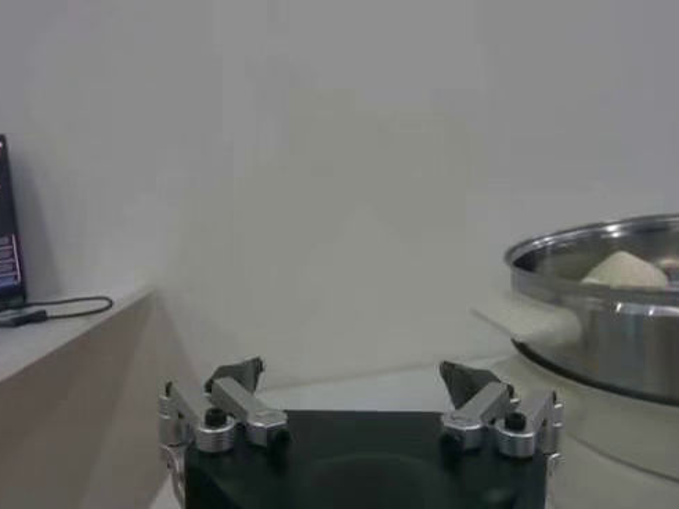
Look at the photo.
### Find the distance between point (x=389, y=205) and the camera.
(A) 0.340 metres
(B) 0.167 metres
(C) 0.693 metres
C

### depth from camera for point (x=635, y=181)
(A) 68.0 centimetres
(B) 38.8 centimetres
A

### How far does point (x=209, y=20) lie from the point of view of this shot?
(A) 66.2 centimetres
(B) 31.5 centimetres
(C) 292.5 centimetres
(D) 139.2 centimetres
A

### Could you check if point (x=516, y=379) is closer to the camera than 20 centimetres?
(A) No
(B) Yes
A

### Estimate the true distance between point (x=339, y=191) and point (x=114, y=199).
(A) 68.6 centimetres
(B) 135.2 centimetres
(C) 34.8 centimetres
C

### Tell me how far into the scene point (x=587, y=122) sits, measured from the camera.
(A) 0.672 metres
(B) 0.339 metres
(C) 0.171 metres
A

